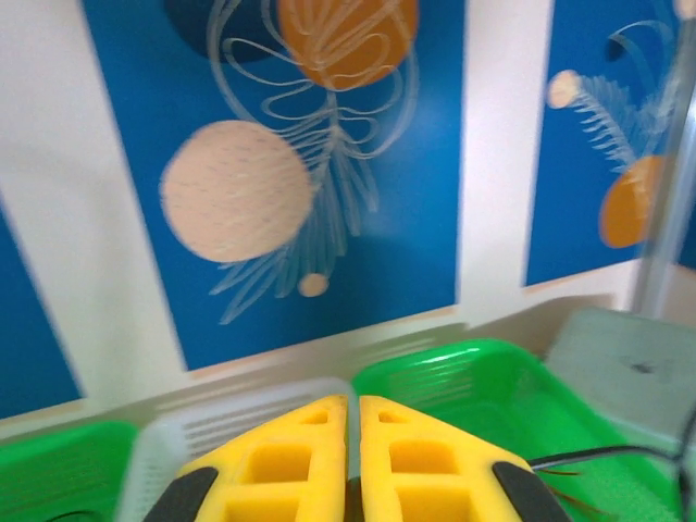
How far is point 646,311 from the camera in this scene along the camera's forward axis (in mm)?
798

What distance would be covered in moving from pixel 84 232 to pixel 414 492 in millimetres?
514

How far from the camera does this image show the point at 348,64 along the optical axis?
49.4 cm

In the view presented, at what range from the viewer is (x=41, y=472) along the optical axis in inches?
20.50

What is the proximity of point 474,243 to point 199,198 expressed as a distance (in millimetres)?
397

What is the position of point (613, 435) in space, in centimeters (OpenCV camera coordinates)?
(28.8, 19.0, 46.0)

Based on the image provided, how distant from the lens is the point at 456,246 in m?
0.639

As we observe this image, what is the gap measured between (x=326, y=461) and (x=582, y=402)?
0.537 meters

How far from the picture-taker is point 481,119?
1.882ft

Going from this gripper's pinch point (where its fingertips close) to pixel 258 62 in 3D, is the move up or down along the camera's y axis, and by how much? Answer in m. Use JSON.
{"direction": "up", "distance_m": 0.250}

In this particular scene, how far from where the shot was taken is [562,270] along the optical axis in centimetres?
73.0

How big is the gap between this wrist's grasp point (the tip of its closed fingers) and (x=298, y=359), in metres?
0.549

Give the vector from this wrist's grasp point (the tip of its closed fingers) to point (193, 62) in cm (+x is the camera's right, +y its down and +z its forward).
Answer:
(-16.4, -24.2, 35.1)

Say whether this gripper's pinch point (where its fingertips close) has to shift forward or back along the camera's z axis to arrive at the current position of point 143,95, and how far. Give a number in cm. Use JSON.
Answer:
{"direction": "forward", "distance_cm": 34.7}

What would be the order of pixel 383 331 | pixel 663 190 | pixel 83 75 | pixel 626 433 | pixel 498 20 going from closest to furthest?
pixel 83 75, pixel 626 433, pixel 498 20, pixel 383 331, pixel 663 190

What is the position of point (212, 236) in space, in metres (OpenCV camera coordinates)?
(-0.165, -0.029, 0.519)

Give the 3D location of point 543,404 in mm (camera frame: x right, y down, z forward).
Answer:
(255, 188, 557)

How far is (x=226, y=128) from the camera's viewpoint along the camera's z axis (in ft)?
1.570

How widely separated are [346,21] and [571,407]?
523 mm

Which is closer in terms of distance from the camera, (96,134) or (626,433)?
(96,134)

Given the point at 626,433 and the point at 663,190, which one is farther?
the point at 663,190

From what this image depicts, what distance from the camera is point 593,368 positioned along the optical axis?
1.912 feet

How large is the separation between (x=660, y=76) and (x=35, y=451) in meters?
1.001

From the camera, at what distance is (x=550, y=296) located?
29.30 inches

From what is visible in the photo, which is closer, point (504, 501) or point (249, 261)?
point (504, 501)

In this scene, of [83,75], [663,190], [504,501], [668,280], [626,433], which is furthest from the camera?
[668,280]

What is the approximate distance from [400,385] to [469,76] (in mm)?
428
